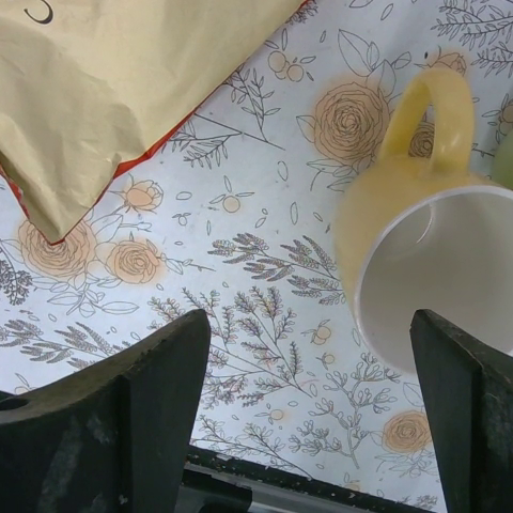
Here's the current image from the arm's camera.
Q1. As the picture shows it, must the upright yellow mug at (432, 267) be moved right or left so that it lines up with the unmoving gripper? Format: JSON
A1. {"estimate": "left"}

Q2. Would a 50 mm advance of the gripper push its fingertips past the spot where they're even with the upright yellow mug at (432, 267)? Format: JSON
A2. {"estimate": false}

